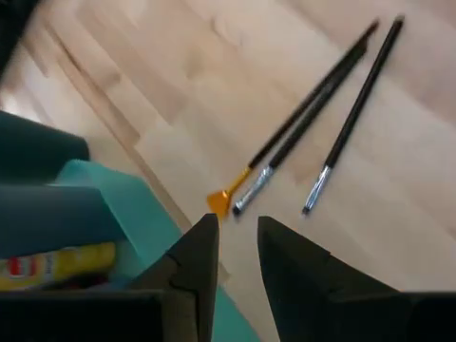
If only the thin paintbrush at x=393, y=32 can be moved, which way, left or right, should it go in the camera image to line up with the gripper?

left

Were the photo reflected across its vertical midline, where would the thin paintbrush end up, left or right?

left

